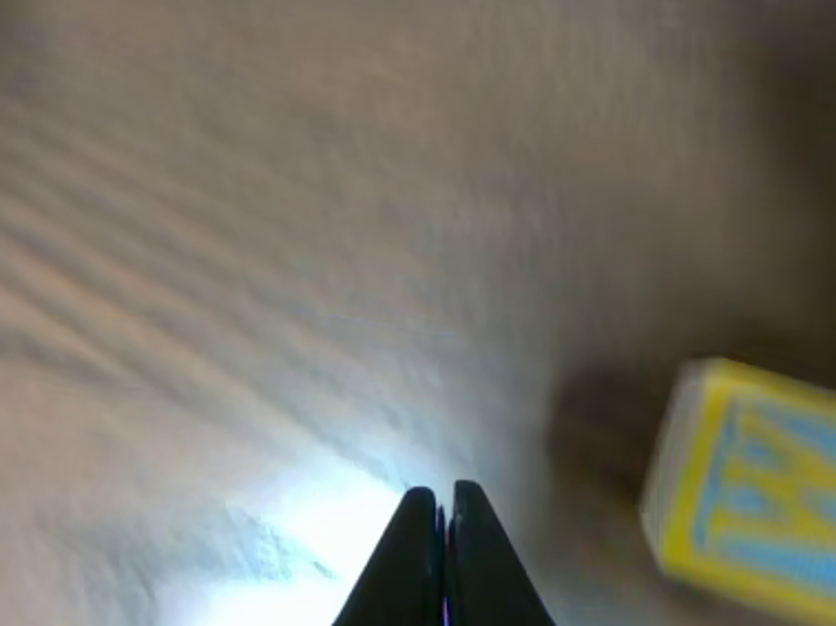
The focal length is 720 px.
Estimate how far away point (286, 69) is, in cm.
16.0
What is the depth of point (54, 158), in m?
0.170
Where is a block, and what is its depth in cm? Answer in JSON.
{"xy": [779, 487], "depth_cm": 10.2}
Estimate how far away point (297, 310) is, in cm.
15.2
